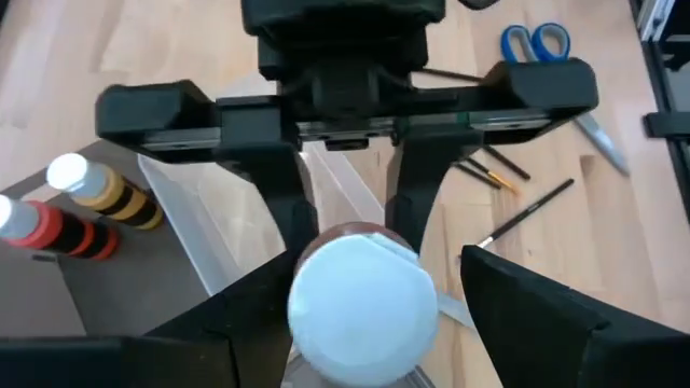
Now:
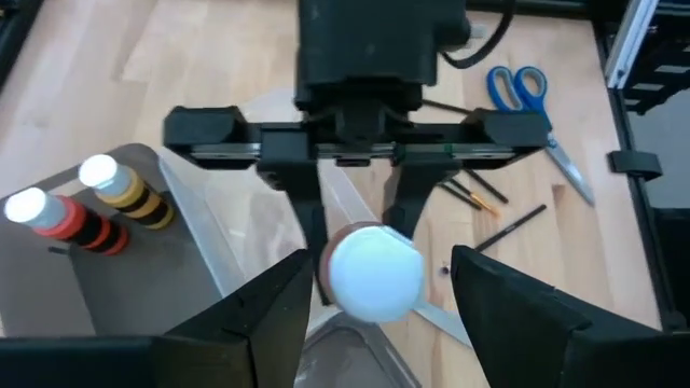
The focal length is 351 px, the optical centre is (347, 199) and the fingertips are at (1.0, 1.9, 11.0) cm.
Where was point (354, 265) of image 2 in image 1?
[331, 286]
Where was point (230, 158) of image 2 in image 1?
[192, 148]
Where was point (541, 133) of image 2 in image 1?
[588, 87]
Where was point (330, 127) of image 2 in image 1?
[308, 99]
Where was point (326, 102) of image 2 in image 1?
[300, 66]
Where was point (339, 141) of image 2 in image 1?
[323, 117]
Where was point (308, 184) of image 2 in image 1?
[285, 175]
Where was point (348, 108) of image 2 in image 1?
[327, 70]
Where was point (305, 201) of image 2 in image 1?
[282, 196]
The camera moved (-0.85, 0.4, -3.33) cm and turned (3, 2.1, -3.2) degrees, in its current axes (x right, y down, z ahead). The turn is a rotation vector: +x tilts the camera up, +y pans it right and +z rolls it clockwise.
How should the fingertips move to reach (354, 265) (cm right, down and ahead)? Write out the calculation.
In image 1: (331, 286)
Lens distortion: small
Without the rotation = (331, 286) rotated by (-3, -2.1, 3.2) degrees = (312, 305)
Disparity in x = 312 - 354 = -42 px
Pixels from centre = 312 - 347 = -35 px
Depth = (focal length × move right - pixels from centre × move ahead) / disparity = (351 × (-0.85) - (-35) × (-3.33)) / (-42) = (-298.35 - 116.55) / (-42) = -414.9 / (-42) = 9.9 cm
Right of the camera = (x - centre x) × depth / focal length = (354 - 347) × 9.9 / 351 = 0.2 cm
Down from the camera = (y - centre y) × depth / focal length = (265 - 199) × 9.9 / 351 = 1.9 cm
Offset = (right, down, depth) - fingertips = (0.2, 1.9, 9.9) - (1.0, 1.9, 11.0) = (-0.8, 0.0, -1.1) cm
Between the fingers? yes
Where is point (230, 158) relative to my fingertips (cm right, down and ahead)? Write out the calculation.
In image 1: (192, 148)
Lens distortion: small
Without the rotation = (192, 148) rotated by (-3, -2.1, 3.2) degrees = (180, 157)
Disparity in x = 180 - 230 = -50 px
Pixels from centre = 180 - 347 = -167 px
Depth = (focal length × move right - pixels from centre × move ahead) / disparity = (351 × (-0.85) - (-167) × (-3.33)) / (-50) = (-298.35 - 556.11) / (-50) = -854.46 / (-50) = 17.1 cm
Right of the camera = (x - centre x) × depth / focal length = (230 - 347) × 17.1 / 351 = -5.7 cm
Down from the camera = (y - centre y) × depth / focal length = (158 - 199) × 17.1 / 351 = -2.0 cm
Offset = (right, down, depth) - fingertips = (-5.7, -2.0, 17.1) - (1.0, 1.9, 11.0) = (-6.7, -3.9, 6.1) cm
Between the fingers? no
